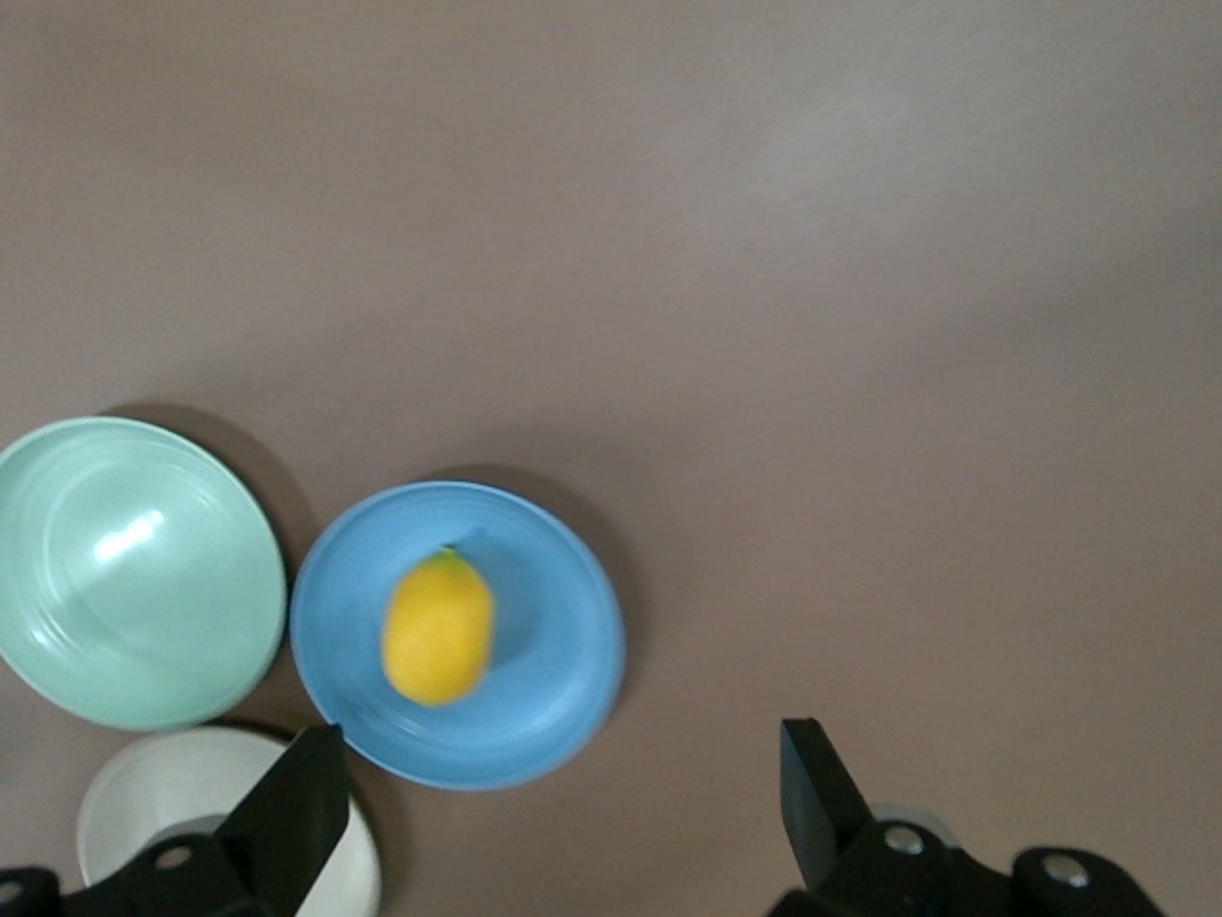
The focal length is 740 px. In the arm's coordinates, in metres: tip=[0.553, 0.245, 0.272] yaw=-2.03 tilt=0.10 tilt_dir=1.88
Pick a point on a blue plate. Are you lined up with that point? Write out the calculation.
Blue plate: at (545, 696)
Going straight down, the gripper lands at: (627, 475)
Offset right in the picture ≈ -0.052 m
Offset up in the picture ≈ -0.135 m
Picture right, in the arm's axes = (cos(yaw), sin(yaw)) = (cos(-2.03), sin(-2.03)) = (-0.443, -0.896)
Picture up, in the arm's axes = (-sin(yaw), cos(yaw)) = (0.896, -0.443)
Move = offset right × picture right + offset up × picture up = -0.052 × (-0.443, -0.896) + (-0.135) × (0.896, -0.443) = (-0.098, 0.106) m
Goal = tip + move = (0.553, 0.245) + (-0.098, 0.106) = (0.455, 0.351) m
Distance to move = √((-0.098)² + 0.106²) = 0.144 m
Lined up (within 0.02 m)? 0.144 ≥ 0.02, so no
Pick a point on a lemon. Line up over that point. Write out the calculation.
Lemon: at (443, 606)
Going straight down, the gripper lands at: (627, 475)
Offset right in the picture ≈ -0.097 m
Offset up in the picture ≈ -0.060 m
Picture right, in the arm's axes = (cos(yaw), sin(yaw)) = (cos(-2.03), sin(-2.03)) = (-0.443, -0.896)
Picture up, in the arm's axes = (-sin(yaw), cos(yaw)) = (0.896, -0.443)
Move = offset right × picture right + offset up × picture up = -0.097 × (-0.443, -0.896) + (-0.060) × (0.896, -0.443) = (-0.011, 0.113) m
Goal = tip + move = (0.553, 0.245) + (-0.011, 0.113) = (0.542, 0.358) m
Distance to move = √((-0.011)² + 0.113²) = 0.114 m
Lined up before moving (within 0.02 m)? 0.114 ≥ 0.02, so no
